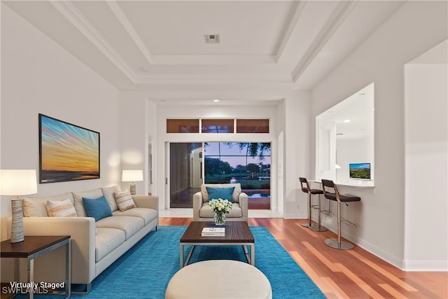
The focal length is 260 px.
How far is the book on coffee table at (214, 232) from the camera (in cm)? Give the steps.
Endpoints: (201, 232), (225, 232)
True size: about 29.5 cm
Apparent size = 225 - 201 = 24 px
Depth = focal length * true size / apparent size = 260 * 29.5 / 24 = 319.6 cm
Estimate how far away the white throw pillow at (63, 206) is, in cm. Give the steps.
Endpoints: (46, 208), (75, 208)
True size: about 33.4 cm
Apparent size = 75 - 46 = 29 px
Depth = focal length * true size / apparent size = 260 * 33.4 / 29 = 299.4 cm
